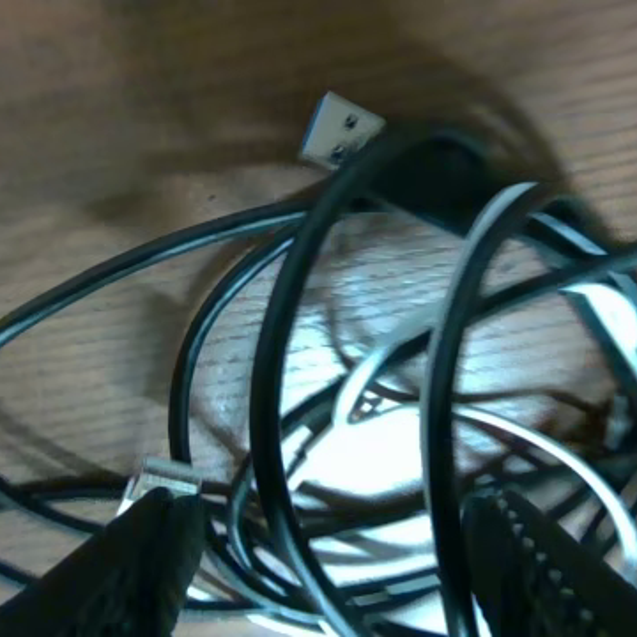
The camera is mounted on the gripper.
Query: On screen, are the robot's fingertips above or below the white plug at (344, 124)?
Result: below
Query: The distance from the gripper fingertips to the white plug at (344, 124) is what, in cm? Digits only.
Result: 7.1
